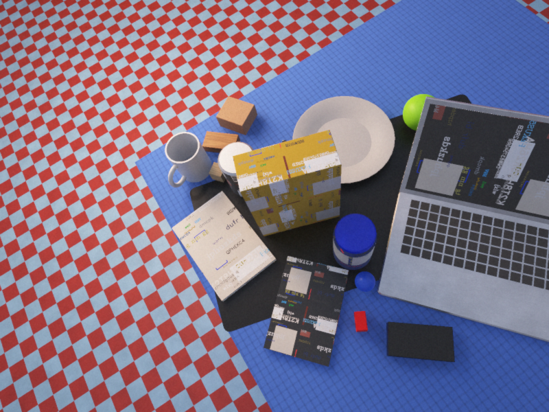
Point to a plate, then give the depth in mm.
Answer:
(351, 134), 862 mm

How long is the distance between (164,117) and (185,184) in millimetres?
958

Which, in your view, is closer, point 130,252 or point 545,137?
point 545,137

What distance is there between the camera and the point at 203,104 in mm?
1724

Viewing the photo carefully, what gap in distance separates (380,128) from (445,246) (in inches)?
11.04

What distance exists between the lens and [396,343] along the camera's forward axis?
26.61 inches

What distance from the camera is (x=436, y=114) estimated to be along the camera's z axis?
2.253 ft

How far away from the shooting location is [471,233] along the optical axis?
29.07 inches

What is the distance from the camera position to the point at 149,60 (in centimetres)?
186.5

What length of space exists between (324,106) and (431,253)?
38.7 cm

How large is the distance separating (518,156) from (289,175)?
0.406m

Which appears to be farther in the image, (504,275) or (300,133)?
(300,133)

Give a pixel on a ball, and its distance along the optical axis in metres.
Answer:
[365, 281], 0.709 metres

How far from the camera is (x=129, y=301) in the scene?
143.4cm

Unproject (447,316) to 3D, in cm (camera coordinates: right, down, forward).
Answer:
(30.7, 19.7, 70.2)

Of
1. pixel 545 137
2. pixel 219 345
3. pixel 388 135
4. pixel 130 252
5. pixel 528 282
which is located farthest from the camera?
pixel 130 252

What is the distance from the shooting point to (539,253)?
70.9 cm

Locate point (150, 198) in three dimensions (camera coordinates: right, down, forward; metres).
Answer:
(-0.495, -0.032, 1.584)

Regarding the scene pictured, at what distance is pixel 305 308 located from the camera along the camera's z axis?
0.732 m

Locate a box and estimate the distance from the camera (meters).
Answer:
(237, 115), 0.879 meters
